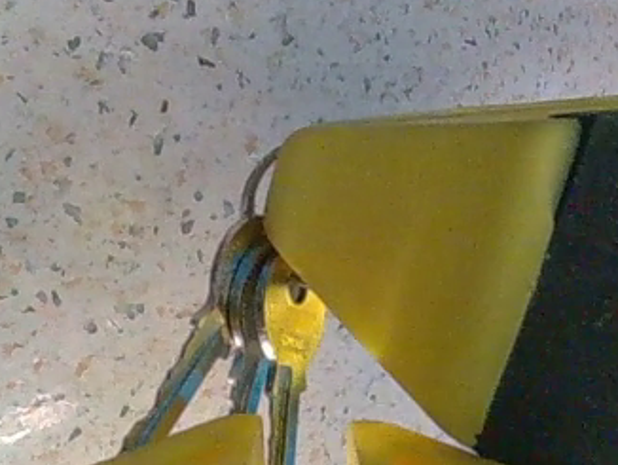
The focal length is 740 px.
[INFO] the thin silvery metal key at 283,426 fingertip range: 1 centimetre.
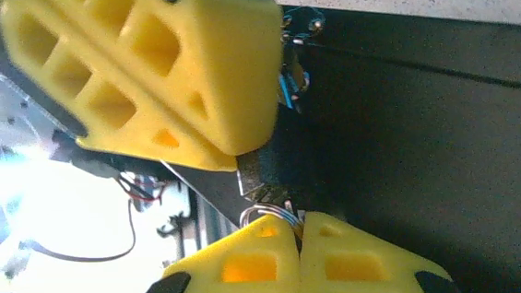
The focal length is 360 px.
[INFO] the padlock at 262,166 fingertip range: 2 centimetres.
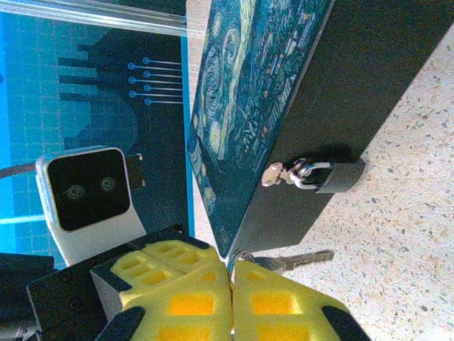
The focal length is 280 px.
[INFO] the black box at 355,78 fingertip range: 13 centimetres.
